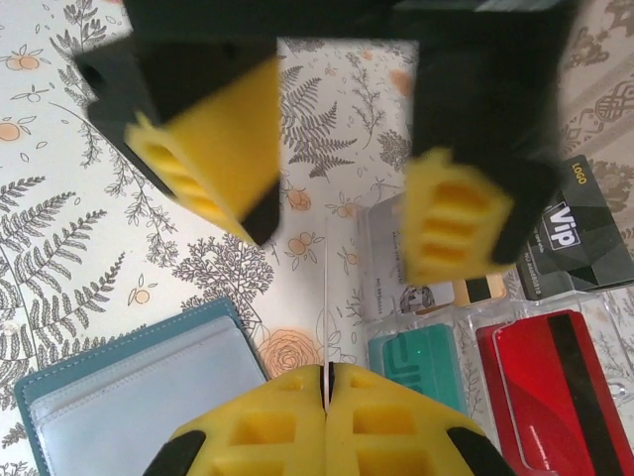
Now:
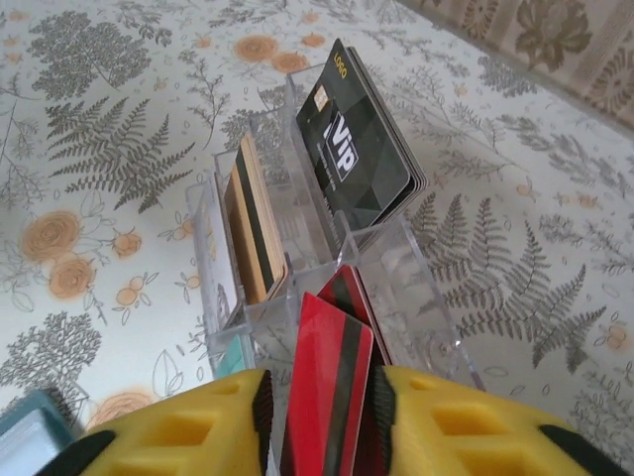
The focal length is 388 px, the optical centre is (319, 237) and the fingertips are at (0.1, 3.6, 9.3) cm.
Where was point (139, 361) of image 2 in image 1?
[305, 307]
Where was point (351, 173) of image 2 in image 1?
[567, 248]
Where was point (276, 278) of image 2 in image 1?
[495, 296]
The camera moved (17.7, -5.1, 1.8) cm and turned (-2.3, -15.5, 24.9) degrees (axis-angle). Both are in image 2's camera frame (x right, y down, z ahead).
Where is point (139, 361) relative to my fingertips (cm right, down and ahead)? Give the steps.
In image 1: (305, 307)
Lens distortion: small
Corrected for the turn = (305, 307) rotated by (2.3, 15.5, -24.9) degrees = (437, 270)
Parallax in x = 437 − 139 = 298 px
Pixels from centre = 437 − 319 = 118 px
Depth = (focal length × move right − pixels from centre × move ahead) ÷ parallax = (388 × 17.7 − 118 × 1.8) ÷ 298 = (6867.6 − 212.4) ÷ 298 = 6655.2 ÷ 298 = 22.3 cm
Right of the camera ≈ -10.5 cm
Down from the camera ≈ 7.2 cm
From the fingertips = (right, down, depth) − fingertips = (-10.5, 7.2, 22.3) − (0.1, 3.6, 9.3) = (-10.6, 3.6, 13.0) cm
Between the fingers? no
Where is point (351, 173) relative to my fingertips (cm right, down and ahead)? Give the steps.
In image 1: (567, 248)
Lens distortion: small
Corrected for the turn = (567, 248) rotated by (2.3, 15.5, -24.9) degrees = (720, 74)
Parallax in x = 720 − 351 = 369 px
Pixels from centre = 720 − 319 = 401 px
Depth = (focal length × move right − pixels from centre × move ahead) ÷ parallax = (388 × 17.7 − 401 × 1.8) ÷ 369 = (6867.6 − 721.8) ÷ 369 = 6145.8 ÷ 369 = 16.7 cm
Right of the camera = (x − centre x) × depth ÷ focal length = (351 − 319) × 16.7 ÷ 388 = 1.4 cm
Down from the camera = (y − centre y) × depth ÷ focal length = (173 − 237) × 16.7 ÷ 388 = -2.8 cm
From the fingertips = (right, down, depth) − fingertips = (1.4, -2.8, 16.7) − (0.1, 3.6, 9.3) = (1.3, -6.4, 7.4) cm
Between the fingers? no
